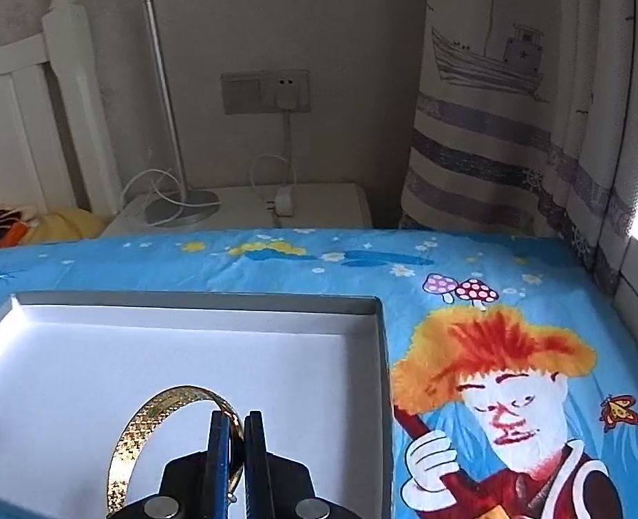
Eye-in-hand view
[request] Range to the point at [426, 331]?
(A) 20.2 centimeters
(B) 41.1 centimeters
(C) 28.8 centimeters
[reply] (C) 28.8 centimeters
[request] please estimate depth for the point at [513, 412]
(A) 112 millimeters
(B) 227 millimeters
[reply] (B) 227 millimeters
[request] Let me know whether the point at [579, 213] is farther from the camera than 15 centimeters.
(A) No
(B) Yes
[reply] (B) Yes
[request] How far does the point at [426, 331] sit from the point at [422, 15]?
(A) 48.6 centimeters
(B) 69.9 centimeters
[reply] (B) 69.9 centimeters
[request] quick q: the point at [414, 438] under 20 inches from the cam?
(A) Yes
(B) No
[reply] (A) Yes
